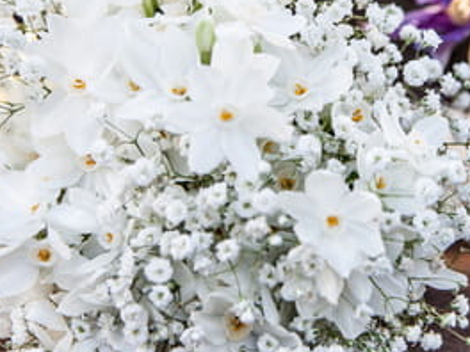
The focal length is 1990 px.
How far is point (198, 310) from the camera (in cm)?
60.4
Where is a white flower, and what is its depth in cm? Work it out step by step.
Location: (230, 109)
Edge pixels: (212, 169), (244, 36)
Apparent span = sqrt((244 - 212)^2 + (169 - 36)^2) = 137 px
Actual span: about 4.1 cm
Depth = focal length * actual span / apparent span = 1990 * 4.1 / 137 = 59.6 cm
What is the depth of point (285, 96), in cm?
61.0
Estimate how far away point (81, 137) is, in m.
0.61
